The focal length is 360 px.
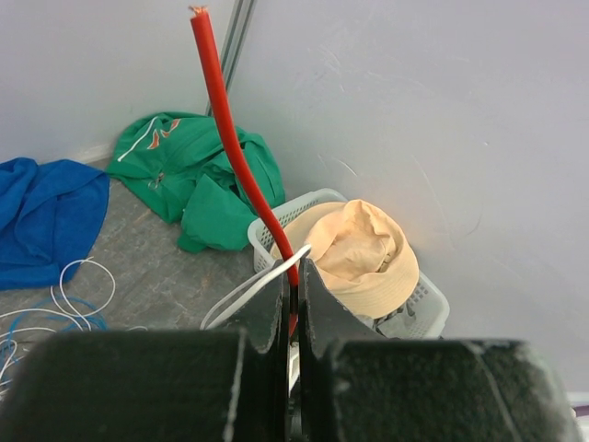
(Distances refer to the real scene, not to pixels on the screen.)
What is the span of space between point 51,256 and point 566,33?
0.784 meters

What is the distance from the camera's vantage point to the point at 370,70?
63.4 centimetres

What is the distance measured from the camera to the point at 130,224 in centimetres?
64.0

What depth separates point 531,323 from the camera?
63.6cm

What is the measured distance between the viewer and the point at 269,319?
85 millimetres

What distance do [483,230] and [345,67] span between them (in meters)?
0.382

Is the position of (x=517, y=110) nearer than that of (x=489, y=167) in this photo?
Yes

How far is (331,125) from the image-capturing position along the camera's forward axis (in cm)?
72.3

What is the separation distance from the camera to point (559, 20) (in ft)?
1.522

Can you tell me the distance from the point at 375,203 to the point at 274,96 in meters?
0.317

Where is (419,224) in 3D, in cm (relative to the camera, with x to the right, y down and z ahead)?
(23.0, 0.4, 69.2)

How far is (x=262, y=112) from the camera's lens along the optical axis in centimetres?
81.5

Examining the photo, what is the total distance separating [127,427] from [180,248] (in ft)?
2.140

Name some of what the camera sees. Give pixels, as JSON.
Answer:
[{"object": "red cable", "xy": [236, 152]}, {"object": "white cable", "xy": [248, 292]}]

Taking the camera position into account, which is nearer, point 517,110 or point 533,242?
point 517,110

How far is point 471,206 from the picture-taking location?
62.1 cm

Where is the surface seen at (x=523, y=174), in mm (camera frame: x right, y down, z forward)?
(347, -74, 555)

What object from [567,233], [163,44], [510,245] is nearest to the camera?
[567,233]
